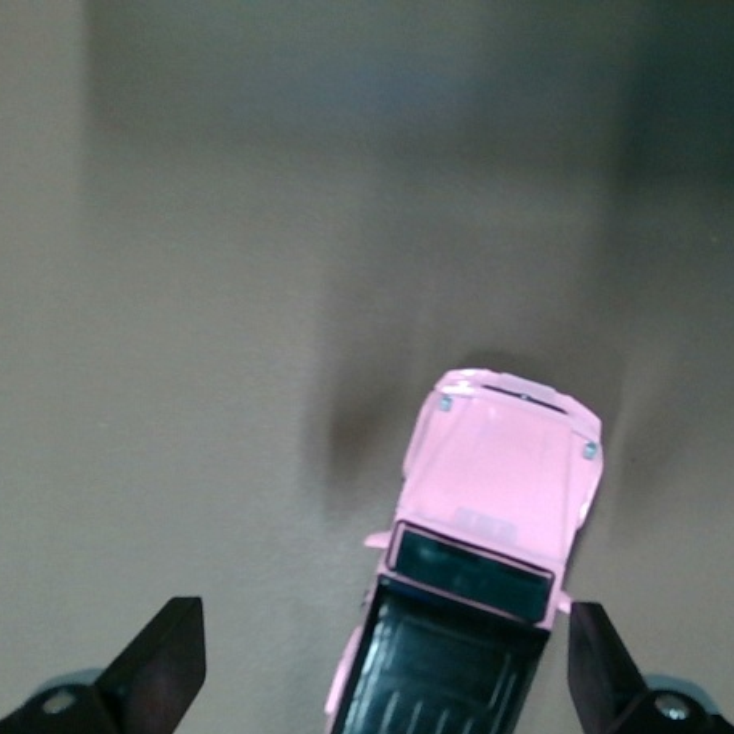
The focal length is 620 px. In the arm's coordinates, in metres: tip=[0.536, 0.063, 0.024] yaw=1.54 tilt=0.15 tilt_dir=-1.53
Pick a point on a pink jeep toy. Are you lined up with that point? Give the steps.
Pink jeep toy: pixel (505, 458)
Spot straight below the gripper: (392, 614)
Offset right in the picture ≈ 0.030 m
Offset up in the picture ≈ 0.045 m
Picture right, in the arm's axes = (cos(yaw), sin(yaw)) = (cos(1.54), sin(1.54)) = (0.031, 1.000)
Picture up, in the arm's axes = (-sin(yaw), cos(yaw)) = (-1.000, 0.031)
Move = offset right × picture right + offset up × picture up = 0.030 × (0.031, 1.000) + 0.045 × (-1.000, 0.031) = (-0.044, 0.031) m
New position = tip + move = (0.536, 0.063) + (-0.044, 0.031) = (0.492, 0.094) m
Length of the move = √((-0.044)² + 0.031²) = 0.054 m
Lined up (within 0.02 m)? 0.054 ≥ 0.02, so no
